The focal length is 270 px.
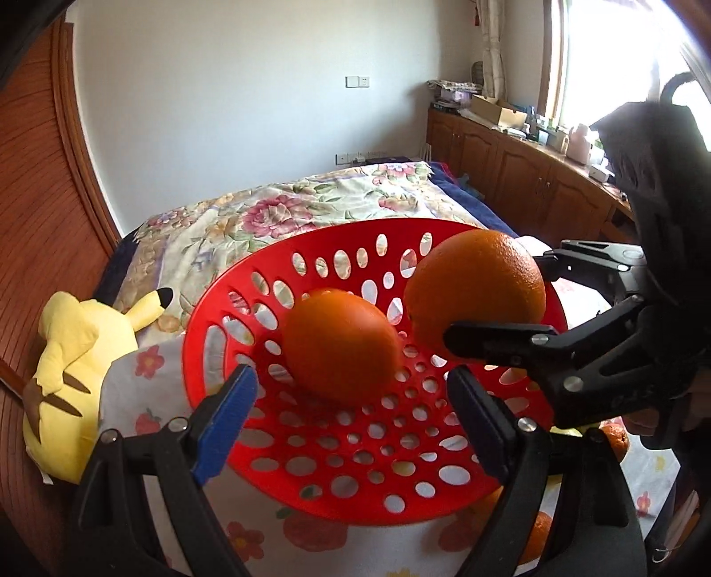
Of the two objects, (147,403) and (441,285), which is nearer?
(441,285)

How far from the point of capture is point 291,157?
171.5cm

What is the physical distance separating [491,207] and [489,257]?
5.587ft

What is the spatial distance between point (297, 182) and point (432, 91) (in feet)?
4.759

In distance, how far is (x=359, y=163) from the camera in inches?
74.84

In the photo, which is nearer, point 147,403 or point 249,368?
point 249,368

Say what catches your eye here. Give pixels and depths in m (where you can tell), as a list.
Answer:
- red perforated basket (310, 480): 0.113 m
- yellow plush toy (71, 377)

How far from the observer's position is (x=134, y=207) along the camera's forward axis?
145.4 cm

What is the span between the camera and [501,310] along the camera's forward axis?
118 millimetres

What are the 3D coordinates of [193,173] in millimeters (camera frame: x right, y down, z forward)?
(-1093, -831, 1510)

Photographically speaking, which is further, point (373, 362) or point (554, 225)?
point (554, 225)

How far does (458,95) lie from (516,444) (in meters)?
2.078

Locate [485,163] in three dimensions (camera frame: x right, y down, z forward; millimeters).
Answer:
(830, -827, 1434)

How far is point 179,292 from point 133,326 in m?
0.222

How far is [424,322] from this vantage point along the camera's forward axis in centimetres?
14.0

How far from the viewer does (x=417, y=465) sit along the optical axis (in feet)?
0.452

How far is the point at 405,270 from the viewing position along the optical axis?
0.255 meters

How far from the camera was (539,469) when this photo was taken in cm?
4.6
